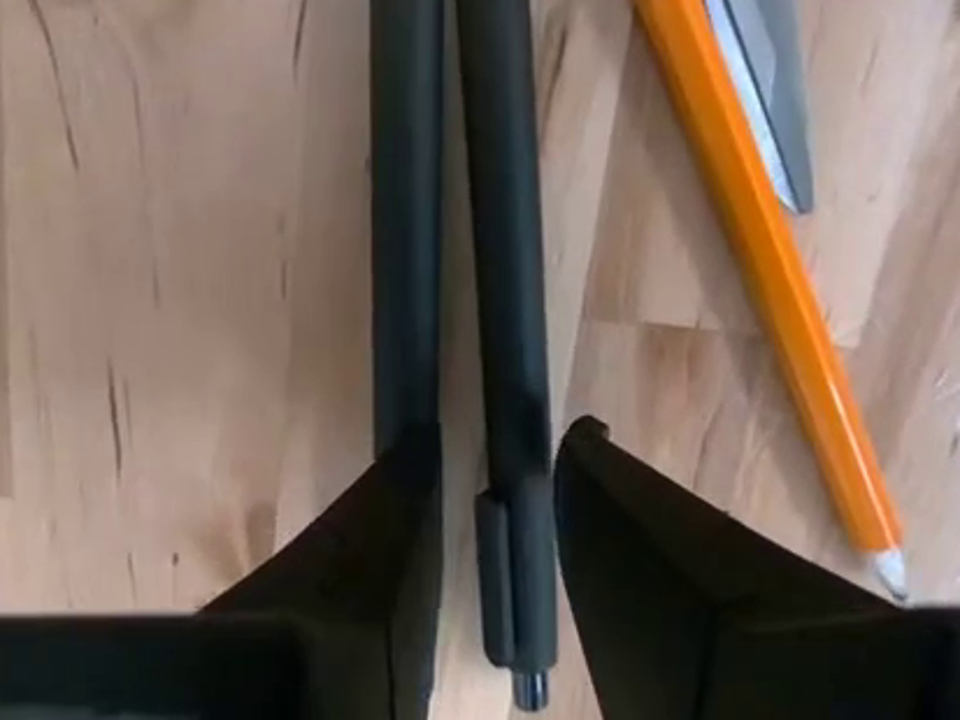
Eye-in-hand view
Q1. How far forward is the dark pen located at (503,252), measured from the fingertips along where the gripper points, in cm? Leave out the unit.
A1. 0.7

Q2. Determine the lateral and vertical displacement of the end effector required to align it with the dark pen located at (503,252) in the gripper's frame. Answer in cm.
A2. 0.1 left / 2.8 up

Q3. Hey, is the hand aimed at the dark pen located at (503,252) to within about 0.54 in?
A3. no

